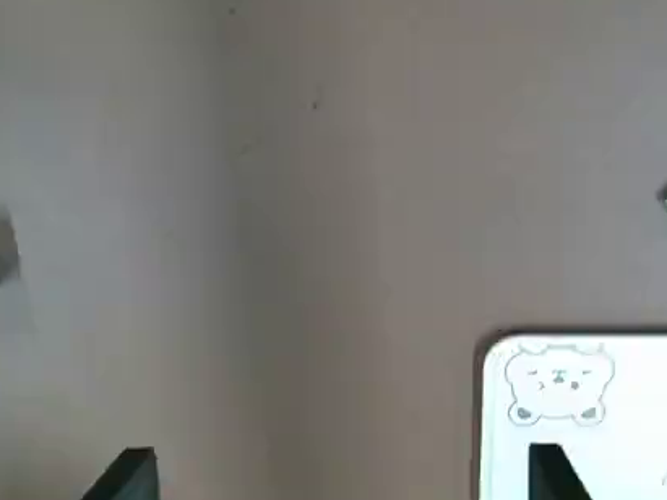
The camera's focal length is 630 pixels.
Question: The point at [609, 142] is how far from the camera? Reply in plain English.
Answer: Roughly 499mm.

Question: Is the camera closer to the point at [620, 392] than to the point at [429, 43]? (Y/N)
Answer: N

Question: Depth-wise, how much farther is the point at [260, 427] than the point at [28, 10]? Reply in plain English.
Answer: 106mm farther.

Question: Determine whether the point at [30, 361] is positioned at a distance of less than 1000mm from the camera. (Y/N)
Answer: Y

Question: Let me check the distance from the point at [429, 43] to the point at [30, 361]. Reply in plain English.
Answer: 488mm or so.

